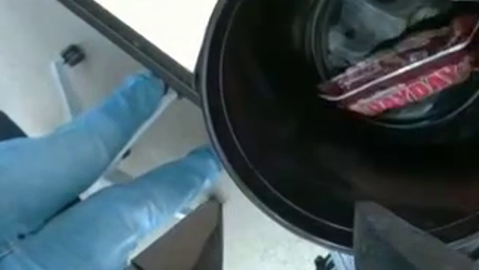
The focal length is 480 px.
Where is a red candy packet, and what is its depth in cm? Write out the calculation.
Location: (429, 61)
Edges: (396, 44), (422, 100)
Apparent span = √((422 - 396)² + (100 - 44)²) = 62 px
True span ≈ 3.6 cm
Distance = focal length × true span / apparent span = 480 × 3.6 / 62 = 27.9 cm
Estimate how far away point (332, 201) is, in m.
0.247
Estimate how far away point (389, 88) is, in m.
0.276
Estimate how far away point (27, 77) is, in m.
1.686
